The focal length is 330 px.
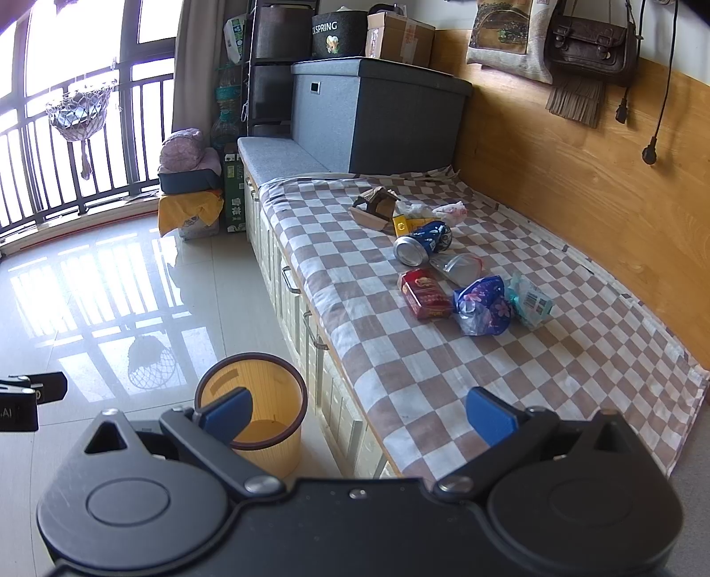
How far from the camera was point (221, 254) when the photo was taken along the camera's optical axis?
1.51 meters

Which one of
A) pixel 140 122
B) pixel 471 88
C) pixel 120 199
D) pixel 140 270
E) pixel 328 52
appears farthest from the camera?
pixel 120 199

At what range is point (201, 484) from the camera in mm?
51

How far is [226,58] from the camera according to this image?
135.6 cm

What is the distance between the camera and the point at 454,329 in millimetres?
451

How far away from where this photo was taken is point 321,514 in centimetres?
4.8

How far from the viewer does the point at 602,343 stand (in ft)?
1.52

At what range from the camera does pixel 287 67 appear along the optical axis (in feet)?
3.75

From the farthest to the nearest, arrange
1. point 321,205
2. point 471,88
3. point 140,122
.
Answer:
point 140,122 > point 471,88 > point 321,205

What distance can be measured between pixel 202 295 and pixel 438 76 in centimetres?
118.3

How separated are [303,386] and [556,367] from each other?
493 mm

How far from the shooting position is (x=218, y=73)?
140.2 centimetres

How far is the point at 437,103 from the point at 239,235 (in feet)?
4.07

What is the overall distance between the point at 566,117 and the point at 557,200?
21.1cm

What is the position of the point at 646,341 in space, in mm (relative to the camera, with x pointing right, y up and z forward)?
(562, -64, 474)

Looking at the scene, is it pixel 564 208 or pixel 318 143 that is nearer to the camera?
pixel 564 208

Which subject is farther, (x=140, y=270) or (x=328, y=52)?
(x=140, y=270)

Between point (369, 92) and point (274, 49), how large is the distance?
2.576ft

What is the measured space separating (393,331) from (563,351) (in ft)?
0.89

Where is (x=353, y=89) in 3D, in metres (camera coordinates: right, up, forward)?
(-0.023, 0.569, 0.721)

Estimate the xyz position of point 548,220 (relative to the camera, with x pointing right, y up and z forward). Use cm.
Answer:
(46.5, 22.3, 71.5)

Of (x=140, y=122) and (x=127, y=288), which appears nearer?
(x=127, y=288)

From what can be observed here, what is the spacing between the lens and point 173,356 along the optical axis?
1.01 meters
